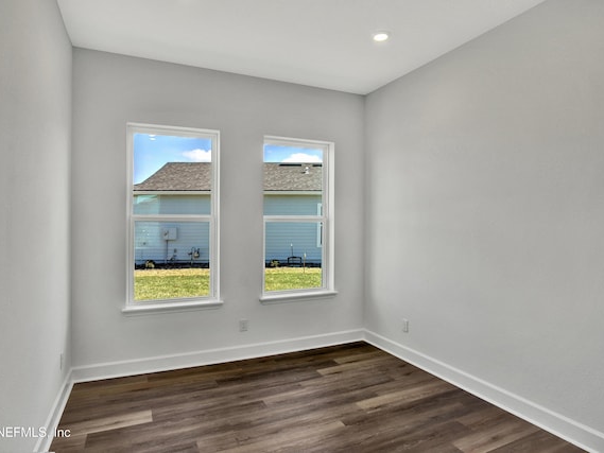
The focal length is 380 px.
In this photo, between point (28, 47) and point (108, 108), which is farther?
point (108, 108)

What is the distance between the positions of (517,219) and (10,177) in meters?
2.97

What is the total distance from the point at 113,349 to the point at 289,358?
160cm

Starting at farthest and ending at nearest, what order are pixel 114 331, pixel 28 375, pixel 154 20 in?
pixel 114 331, pixel 154 20, pixel 28 375

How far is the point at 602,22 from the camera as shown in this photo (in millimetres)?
2219

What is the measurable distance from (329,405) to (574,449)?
58.9 inches

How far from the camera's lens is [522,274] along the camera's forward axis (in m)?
2.66

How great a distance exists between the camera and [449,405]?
278cm

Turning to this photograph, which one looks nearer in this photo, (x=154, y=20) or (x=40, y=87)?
(x=40, y=87)

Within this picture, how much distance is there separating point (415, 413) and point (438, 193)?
1797 mm

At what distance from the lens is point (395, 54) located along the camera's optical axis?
10.7 feet

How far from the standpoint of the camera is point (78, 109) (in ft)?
10.0

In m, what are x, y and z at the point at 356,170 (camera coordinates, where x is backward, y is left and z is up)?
(-4.29, -0.61, 0.64)

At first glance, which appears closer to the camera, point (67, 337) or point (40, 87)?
point (40, 87)

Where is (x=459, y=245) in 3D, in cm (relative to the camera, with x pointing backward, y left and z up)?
(-316, -130, -16)

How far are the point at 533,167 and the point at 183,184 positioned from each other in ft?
9.43

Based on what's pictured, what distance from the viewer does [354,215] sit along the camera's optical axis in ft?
14.0

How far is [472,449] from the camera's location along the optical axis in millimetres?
2256

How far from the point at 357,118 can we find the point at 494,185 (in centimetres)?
188

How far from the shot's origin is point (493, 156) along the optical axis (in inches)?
112

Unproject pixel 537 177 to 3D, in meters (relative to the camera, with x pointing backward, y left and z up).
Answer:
(-2.56, -1.58, 0.33)

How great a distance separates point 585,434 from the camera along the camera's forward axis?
7.50 ft

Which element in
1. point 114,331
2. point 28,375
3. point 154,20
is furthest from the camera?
point 114,331
